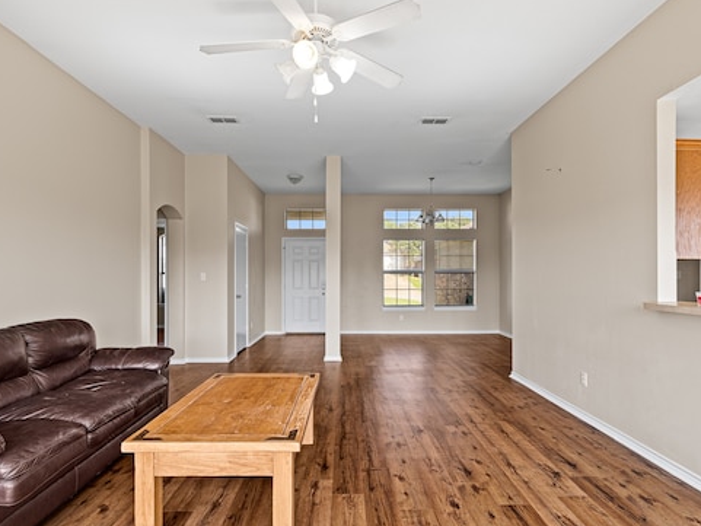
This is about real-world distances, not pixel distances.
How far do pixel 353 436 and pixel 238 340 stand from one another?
3.94 m

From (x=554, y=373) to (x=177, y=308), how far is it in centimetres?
473

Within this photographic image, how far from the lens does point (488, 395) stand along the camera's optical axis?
423 centimetres

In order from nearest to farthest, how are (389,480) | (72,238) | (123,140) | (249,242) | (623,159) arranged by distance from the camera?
1. (389,480)
2. (623,159)
3. (72,238)
4. (123,140)
5. (249,242)

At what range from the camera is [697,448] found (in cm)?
235

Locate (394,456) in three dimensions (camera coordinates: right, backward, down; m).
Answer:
(0.29, -2.78, 1.30)

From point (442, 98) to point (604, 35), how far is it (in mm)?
1391

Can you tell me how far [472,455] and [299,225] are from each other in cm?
682

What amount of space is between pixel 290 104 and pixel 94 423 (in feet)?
10.4

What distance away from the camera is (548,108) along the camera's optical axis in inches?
163

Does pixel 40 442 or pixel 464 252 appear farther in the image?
pixel 464 252

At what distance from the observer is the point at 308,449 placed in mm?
2895

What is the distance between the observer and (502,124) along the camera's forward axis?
188 inches

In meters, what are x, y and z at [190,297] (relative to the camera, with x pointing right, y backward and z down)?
(-2.24, -5.91, 0.50)

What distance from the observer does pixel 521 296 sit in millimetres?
4759

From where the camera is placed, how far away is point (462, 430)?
3.26 meters

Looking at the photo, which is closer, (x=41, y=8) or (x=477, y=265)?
(x=41, y=8)

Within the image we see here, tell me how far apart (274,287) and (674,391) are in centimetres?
726

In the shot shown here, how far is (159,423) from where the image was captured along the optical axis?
6.61 feet

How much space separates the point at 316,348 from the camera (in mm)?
7103

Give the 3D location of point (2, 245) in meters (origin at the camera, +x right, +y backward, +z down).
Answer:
(-2.39, -2.93, -0.11)

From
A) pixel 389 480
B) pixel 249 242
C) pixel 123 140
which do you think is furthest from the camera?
pixel 249 242

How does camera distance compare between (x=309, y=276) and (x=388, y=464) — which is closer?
(x=388, y=464)
